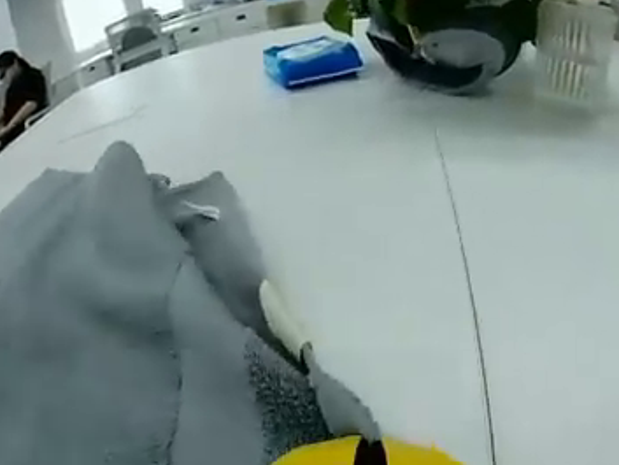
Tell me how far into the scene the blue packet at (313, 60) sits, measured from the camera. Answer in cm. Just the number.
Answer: 43.3
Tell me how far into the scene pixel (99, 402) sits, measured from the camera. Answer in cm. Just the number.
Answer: 13.2
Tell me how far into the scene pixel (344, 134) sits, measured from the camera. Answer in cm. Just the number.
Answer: 31.9
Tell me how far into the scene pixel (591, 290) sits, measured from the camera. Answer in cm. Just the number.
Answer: 14.7
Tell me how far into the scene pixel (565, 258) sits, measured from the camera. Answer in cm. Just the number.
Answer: 16.6
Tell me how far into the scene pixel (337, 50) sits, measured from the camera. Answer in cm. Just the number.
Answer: 43.6
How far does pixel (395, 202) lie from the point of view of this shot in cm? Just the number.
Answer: 22.9
